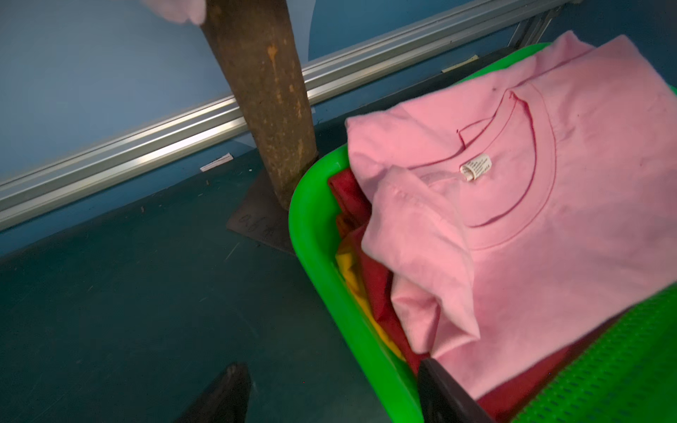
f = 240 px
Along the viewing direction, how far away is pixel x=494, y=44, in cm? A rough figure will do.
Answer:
41 centimetres
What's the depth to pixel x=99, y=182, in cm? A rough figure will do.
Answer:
27 centimetres
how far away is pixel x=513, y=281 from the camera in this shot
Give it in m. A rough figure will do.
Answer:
0.19 metres
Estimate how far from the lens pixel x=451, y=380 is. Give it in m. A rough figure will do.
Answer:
0.08 metres
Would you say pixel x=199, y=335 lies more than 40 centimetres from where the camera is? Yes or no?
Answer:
No
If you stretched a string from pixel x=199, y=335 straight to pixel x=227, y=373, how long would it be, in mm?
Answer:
199 millimetres
